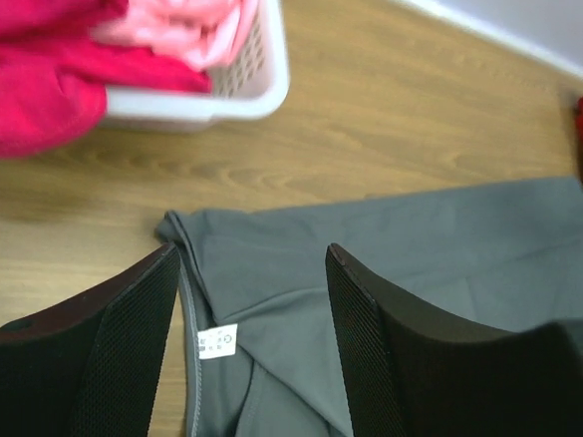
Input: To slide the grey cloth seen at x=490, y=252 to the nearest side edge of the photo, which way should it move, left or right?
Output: right
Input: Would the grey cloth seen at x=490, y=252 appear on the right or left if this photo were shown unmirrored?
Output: right
